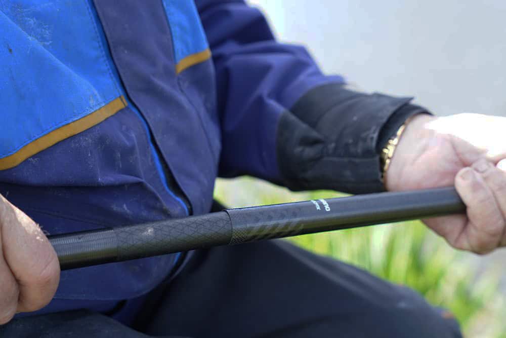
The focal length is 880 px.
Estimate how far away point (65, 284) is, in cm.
54.6
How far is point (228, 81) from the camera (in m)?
0.747
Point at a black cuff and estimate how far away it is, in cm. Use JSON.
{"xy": [338, 138], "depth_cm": 68.8}
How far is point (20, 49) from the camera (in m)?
0.513
